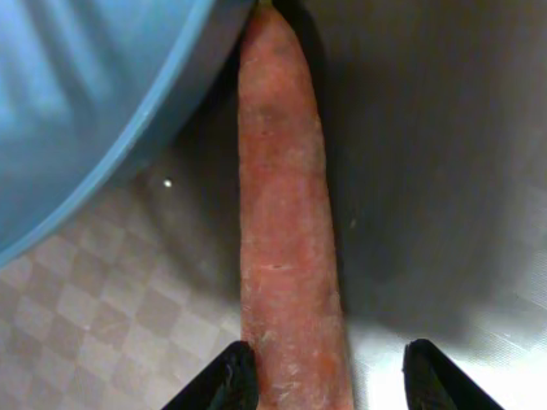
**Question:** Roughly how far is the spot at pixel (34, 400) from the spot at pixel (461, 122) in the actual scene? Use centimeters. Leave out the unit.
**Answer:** 16.2

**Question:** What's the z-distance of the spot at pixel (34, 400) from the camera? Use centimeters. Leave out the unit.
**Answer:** 15.2

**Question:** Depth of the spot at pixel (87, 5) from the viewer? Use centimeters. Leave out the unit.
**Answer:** 12.0

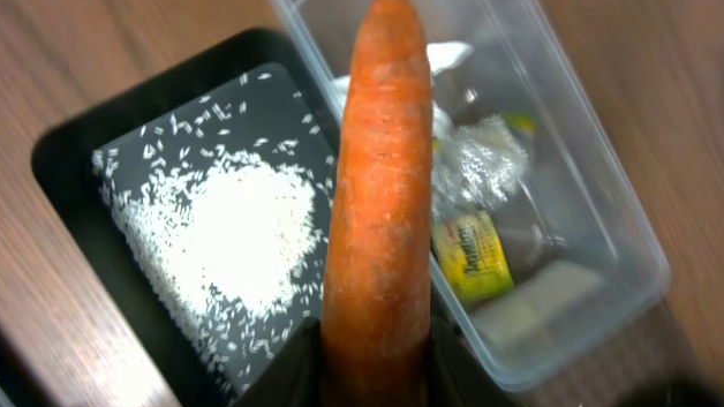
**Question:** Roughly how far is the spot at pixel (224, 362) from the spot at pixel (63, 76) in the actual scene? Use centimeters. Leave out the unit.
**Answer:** 24.5

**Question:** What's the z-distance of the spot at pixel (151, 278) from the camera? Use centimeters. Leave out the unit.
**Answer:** 28.4

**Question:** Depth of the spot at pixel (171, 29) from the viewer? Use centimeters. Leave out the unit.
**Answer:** 28.5

